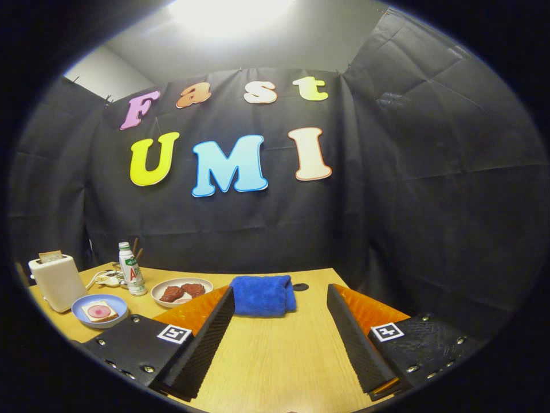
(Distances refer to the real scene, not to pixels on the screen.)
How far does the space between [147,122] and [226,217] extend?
619mm

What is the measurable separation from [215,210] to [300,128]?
0.424 meters

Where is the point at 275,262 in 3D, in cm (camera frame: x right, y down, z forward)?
(0.0, 21.1, 58.3)

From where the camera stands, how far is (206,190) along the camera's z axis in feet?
1.915

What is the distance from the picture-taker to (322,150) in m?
0.583

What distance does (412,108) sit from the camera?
398mm

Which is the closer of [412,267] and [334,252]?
[412,267]

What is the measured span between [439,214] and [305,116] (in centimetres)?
53.6

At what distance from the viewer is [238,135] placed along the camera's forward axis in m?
0.587

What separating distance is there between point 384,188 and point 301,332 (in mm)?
499

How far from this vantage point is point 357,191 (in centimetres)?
58.0

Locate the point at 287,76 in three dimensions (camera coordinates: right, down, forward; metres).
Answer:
(0.040, -0.556, 0.513)

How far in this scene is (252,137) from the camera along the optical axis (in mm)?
590

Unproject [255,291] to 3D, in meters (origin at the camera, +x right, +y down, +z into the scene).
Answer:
(-0.041, 0.201, 0.342)

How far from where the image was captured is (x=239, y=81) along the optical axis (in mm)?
512

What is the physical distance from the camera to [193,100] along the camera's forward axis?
21.16 inches

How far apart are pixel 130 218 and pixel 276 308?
0.680 meters

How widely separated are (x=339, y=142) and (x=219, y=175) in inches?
16.79

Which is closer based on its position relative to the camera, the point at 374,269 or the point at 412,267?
the point at 412,267

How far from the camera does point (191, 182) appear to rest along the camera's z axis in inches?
23.20

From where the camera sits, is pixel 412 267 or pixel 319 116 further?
pixel 319 116
